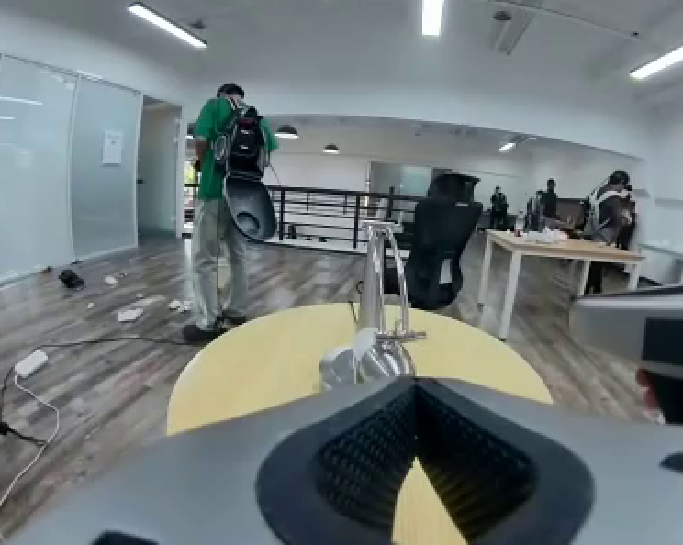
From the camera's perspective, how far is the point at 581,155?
3790 mm

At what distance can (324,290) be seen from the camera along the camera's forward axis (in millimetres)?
2776

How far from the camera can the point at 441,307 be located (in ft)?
5.587

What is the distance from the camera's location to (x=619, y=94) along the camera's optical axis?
2334 millimetres

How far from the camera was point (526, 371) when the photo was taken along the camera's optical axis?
426mm

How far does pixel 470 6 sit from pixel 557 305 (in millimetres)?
3770

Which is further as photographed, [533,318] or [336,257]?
[336,257]

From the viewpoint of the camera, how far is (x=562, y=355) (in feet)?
5.115

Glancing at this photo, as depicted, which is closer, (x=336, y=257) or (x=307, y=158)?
(x=336, y=257)

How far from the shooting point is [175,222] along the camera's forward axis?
5.086 metres

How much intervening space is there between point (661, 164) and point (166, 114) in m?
8.323

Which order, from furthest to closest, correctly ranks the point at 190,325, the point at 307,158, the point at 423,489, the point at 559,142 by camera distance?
the point at 307,158 > the point at 559,142 > the point at 190,325 > the point at 423,489

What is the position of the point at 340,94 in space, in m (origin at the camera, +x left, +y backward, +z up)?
(0.119, -3.665, 2.621)

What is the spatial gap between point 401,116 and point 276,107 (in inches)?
78.91

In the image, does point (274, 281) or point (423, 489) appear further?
point (274, 281)

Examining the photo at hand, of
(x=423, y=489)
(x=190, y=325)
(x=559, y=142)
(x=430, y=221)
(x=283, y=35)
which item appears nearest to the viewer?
(x=423, y=489)

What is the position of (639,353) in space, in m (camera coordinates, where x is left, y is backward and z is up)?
(-0.137, -0.083, -0.045)

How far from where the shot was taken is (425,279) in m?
1.611

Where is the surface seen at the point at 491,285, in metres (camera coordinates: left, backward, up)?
(-1.772, -3.006, -0.190)

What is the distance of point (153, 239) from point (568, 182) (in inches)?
308.74

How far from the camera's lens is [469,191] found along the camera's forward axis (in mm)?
1402

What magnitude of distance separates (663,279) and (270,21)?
288.21 inches

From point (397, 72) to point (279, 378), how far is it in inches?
167.84
